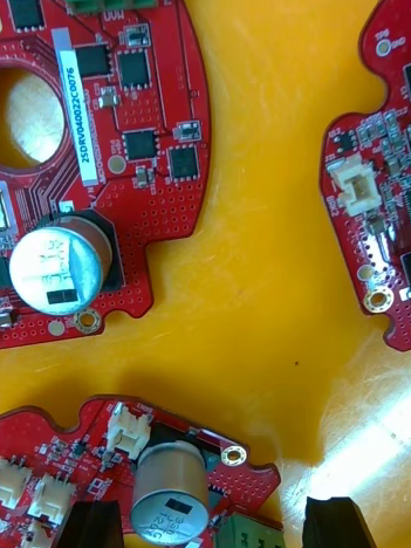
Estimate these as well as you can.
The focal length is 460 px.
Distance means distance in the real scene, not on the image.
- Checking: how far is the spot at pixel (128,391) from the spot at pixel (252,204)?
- around 5.4 cm
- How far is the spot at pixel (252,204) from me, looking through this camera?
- around 9.7 cm
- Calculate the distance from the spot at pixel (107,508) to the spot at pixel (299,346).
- around 5.5 cm
